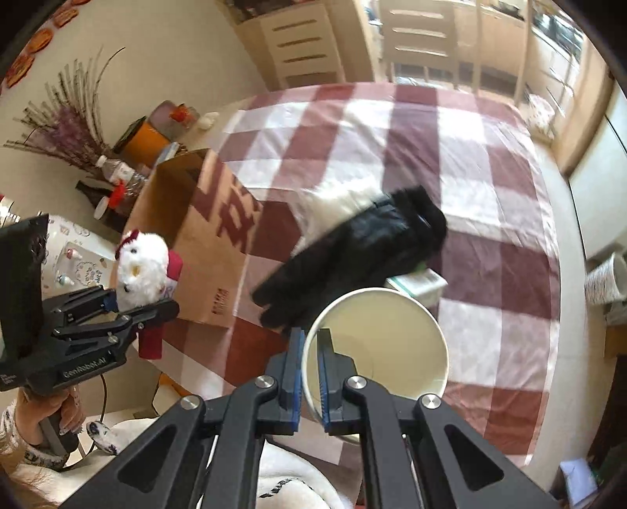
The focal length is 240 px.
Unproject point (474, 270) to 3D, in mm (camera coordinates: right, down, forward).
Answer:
(226, -1, 280)

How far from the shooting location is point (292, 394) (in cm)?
7.9

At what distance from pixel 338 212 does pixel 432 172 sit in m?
0.221

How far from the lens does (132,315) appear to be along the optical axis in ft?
0.482

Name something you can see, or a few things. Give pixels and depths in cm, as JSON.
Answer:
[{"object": "orange jar", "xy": [147, 143], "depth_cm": 56.1}, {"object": "checked tablecloth", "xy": [392, 129], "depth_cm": 39.3}, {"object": "plastic bottle", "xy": [118, 172], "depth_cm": 44.9}]

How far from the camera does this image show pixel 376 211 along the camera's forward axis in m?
0.243

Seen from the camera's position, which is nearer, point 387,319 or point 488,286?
point 387,319

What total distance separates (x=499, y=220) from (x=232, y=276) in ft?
1.409

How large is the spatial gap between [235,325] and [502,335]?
39.8 cm

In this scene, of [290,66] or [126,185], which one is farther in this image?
[290,66]

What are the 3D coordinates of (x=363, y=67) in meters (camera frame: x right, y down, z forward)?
(0.245, -0.968, 0.823)

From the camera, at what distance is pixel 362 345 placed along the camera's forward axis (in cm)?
15.5

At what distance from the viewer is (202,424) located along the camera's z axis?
62 millimetres

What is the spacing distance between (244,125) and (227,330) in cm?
51.3

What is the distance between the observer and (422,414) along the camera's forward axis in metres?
0.063

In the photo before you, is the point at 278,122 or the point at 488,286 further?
the point at 278,122

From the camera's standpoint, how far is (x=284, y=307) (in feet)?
0.777

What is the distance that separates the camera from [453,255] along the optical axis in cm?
29.6
